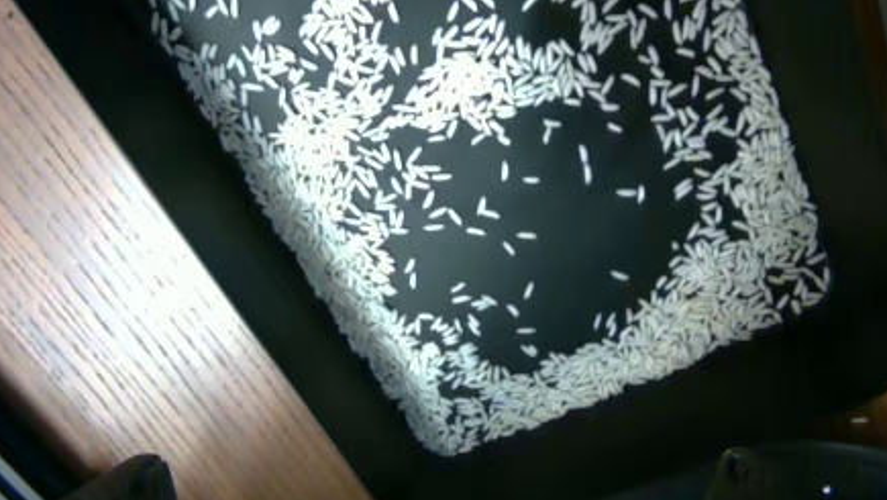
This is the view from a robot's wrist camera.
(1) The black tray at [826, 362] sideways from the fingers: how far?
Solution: Right 0.131 m.
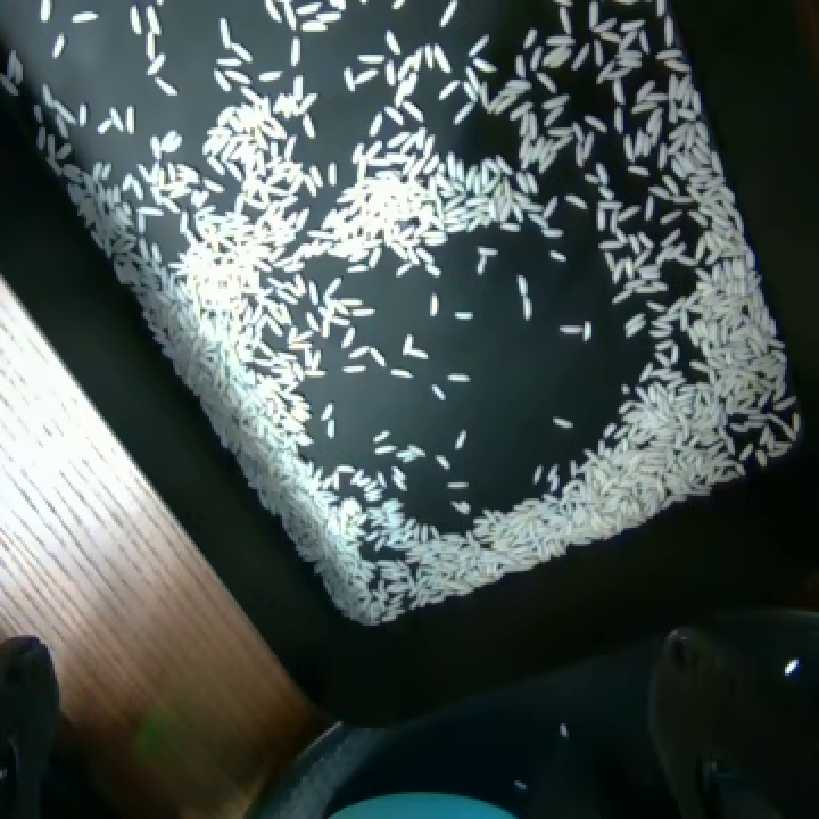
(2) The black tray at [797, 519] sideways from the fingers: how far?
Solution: Right 0.134 m.
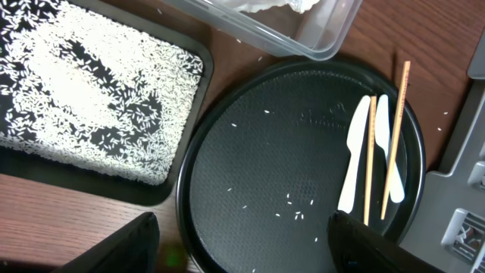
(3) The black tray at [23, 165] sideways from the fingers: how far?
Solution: Left 0.233 m.
